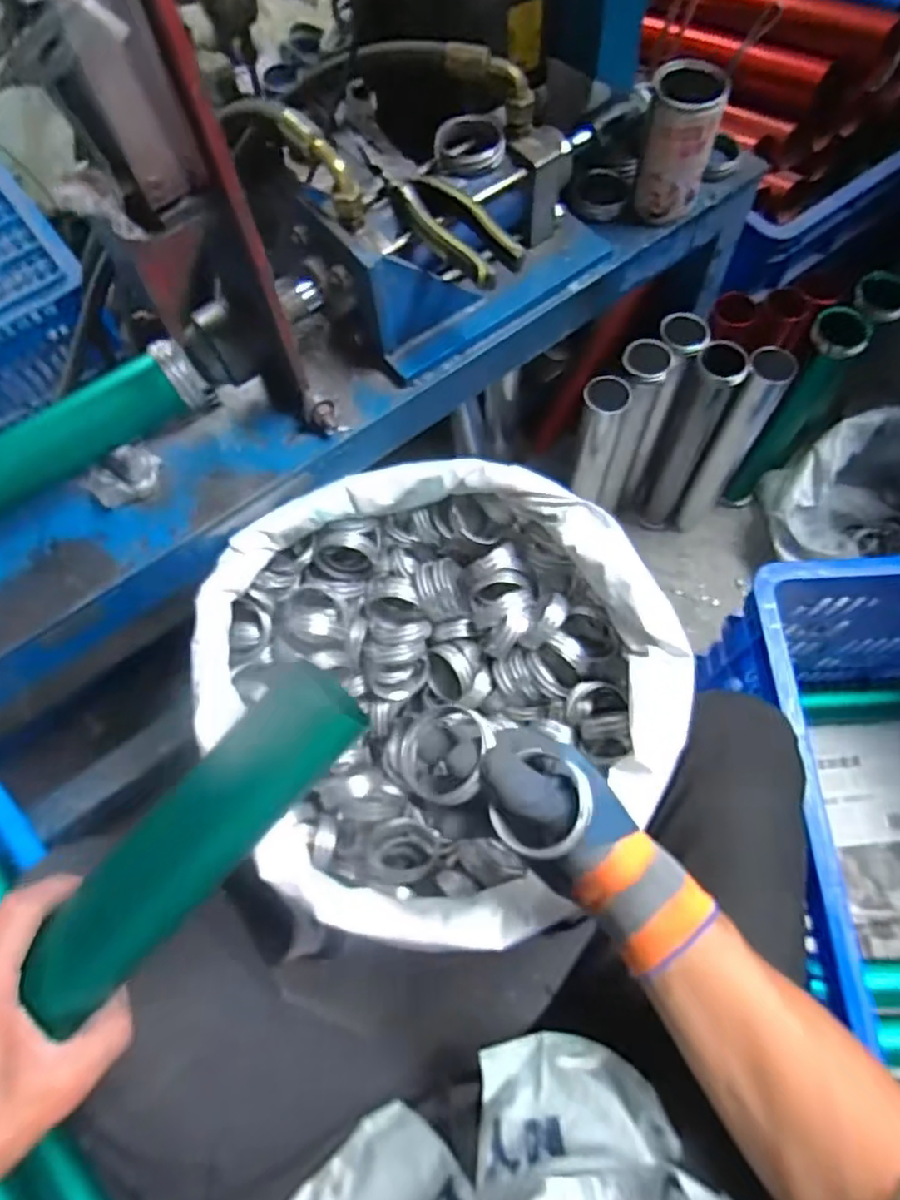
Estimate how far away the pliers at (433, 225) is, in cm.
54.0
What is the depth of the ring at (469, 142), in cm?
57.3
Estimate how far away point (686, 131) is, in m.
0.592
